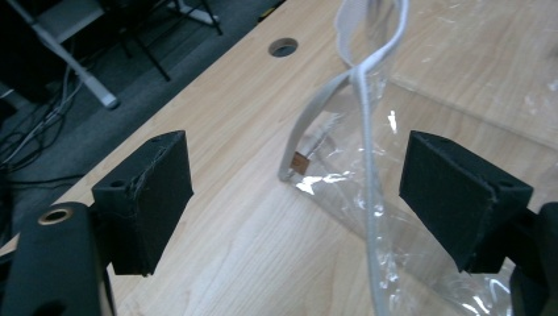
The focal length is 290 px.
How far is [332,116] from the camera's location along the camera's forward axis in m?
0.367

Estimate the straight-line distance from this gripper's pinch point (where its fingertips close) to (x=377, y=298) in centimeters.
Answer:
20.7

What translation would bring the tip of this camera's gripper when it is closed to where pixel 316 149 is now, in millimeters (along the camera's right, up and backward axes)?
(40, 6, -239)

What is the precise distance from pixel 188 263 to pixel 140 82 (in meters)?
1.593

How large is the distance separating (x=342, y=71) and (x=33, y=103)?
2.085m

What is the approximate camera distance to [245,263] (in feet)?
0.959

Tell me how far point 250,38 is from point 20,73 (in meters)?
1.815

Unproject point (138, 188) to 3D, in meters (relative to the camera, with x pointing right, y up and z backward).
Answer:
(-0.034, -0.008, -0.069)

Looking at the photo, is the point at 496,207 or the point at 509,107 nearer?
the point at 496,207

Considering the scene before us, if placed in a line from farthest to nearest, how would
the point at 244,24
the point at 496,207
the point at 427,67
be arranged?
the point at 244,24 → the point at 427,67 → the point at 496,207

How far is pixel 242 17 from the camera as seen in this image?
5.779ft

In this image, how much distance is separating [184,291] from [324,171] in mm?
195

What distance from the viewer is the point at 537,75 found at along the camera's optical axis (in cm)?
34.0

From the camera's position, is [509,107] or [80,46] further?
[80,46]

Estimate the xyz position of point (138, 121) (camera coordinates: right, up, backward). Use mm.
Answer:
(-720, 185, -1458)

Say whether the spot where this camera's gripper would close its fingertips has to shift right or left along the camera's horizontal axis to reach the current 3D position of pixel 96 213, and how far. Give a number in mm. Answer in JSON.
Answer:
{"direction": "left", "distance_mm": 49}

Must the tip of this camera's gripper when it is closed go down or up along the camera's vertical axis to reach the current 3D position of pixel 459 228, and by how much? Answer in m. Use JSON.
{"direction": "down", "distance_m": 0.024}

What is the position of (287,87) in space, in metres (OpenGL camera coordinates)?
(0.012, 0.102, -0.415)

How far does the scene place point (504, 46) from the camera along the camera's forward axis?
1.223 ft

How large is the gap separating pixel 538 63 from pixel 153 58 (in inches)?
61.57

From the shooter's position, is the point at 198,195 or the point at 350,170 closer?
the point at 350,170

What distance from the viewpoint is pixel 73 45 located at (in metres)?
1.750

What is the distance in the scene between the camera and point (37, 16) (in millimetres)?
1506

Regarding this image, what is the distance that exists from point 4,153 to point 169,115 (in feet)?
5.686

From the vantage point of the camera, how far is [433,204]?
3.43 inches

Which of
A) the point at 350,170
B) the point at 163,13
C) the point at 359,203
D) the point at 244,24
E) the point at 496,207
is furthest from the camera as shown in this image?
the point at 163,13

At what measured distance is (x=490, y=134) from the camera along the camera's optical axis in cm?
31.3
